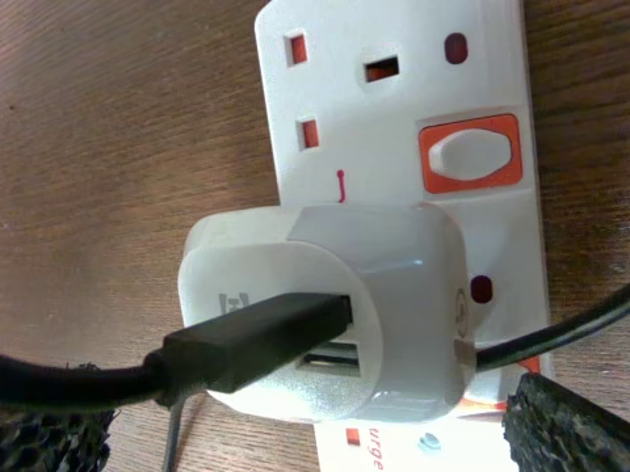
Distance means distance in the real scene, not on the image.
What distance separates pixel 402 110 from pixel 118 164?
145 mm

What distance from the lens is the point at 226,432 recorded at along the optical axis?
0.187 metres

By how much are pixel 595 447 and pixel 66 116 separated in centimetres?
23.9

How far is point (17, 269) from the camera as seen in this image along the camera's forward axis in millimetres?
254

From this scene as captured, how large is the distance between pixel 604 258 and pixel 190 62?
6.07 inches

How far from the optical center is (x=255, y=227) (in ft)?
0.297

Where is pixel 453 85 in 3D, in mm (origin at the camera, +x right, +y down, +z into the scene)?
(32, -34, 97)

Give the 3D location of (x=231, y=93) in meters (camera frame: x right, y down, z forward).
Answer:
(-0.031, -0.053, 0.158)

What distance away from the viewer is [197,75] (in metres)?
0.165

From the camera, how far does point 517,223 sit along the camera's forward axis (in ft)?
0.317

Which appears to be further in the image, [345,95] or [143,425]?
[143,425]

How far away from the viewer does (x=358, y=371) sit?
0.079 m

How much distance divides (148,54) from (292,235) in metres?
0.135

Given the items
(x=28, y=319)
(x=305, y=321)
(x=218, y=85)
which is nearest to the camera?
(x=305, y=321)

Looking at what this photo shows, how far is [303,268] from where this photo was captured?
0.082 meters

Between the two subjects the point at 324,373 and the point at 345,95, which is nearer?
the point at 324,373

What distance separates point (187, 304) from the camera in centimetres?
10.1

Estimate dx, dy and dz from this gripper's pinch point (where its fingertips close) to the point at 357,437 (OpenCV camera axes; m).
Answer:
(0.013, 0.023, 0.027)

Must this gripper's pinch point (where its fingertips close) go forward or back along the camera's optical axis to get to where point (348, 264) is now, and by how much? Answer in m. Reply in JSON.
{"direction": "back", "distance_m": 0.017}

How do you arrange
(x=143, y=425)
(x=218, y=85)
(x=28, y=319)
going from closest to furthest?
(x=218, y=85) → (x=143, y=425) → (x=28, y=319)

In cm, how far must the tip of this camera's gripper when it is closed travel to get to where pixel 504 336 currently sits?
4.7

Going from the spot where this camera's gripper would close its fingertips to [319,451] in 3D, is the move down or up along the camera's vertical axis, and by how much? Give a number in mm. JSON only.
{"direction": "down", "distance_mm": 32}

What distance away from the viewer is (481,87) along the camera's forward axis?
0.095 m

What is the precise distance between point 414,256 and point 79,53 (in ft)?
0.651

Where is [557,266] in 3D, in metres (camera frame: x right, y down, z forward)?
(0.065, 0.008, 0.114)

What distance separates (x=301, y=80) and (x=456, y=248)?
0.063 m

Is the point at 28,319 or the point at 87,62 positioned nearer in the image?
the point at 87,62
